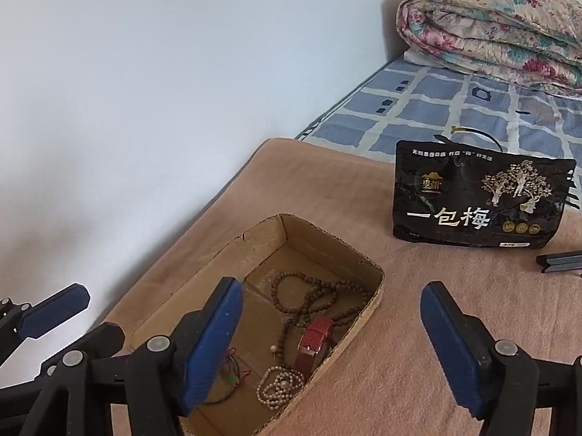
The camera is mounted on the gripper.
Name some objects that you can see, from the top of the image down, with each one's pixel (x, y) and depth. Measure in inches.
- black snack bag: [444, 193]; 14.8 in
- brown bead necklace: [323, 295]; 14.7 in
- red watch: [314, 343]; 10.8 in
- pearl bead bracelet: [274, 395]; 10.9 in

